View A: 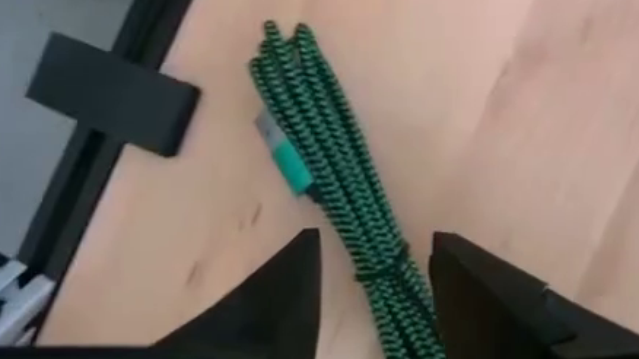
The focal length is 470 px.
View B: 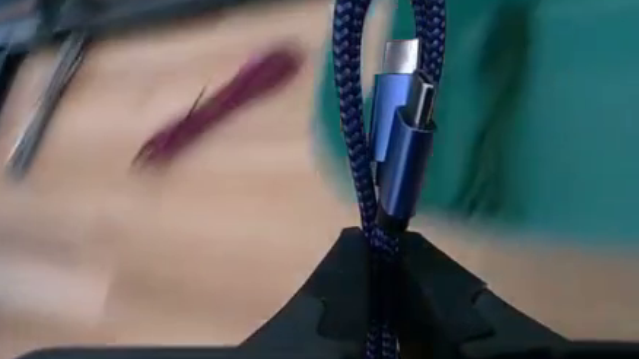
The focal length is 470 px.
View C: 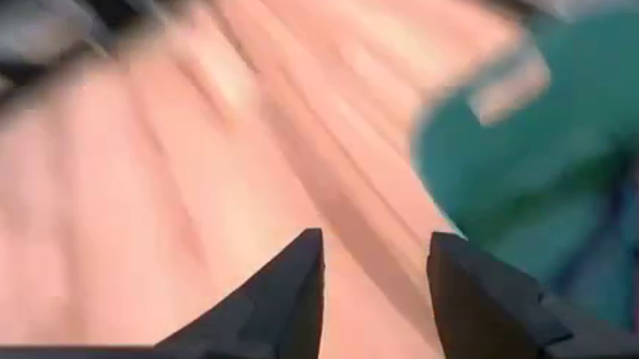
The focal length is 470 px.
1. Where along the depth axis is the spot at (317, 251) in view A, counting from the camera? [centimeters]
Its depth is about 9.3 cm.
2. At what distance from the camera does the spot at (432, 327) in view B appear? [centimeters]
It's about 7.1 cm away.
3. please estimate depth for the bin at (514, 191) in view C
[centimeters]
That's 35.7 cm.
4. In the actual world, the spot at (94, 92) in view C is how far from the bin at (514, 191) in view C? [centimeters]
Looks like 57.4 cm.
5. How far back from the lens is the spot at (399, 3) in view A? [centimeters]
14.3 cm, roughly.
